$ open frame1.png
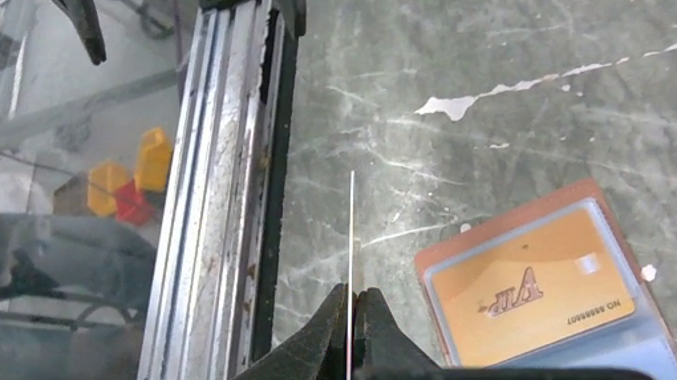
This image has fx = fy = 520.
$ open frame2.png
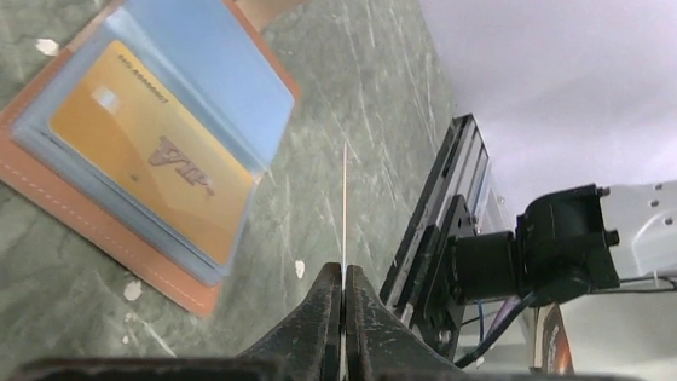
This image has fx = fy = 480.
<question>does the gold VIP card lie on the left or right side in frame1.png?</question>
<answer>right</answer>
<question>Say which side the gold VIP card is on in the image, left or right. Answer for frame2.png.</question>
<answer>left</answer>
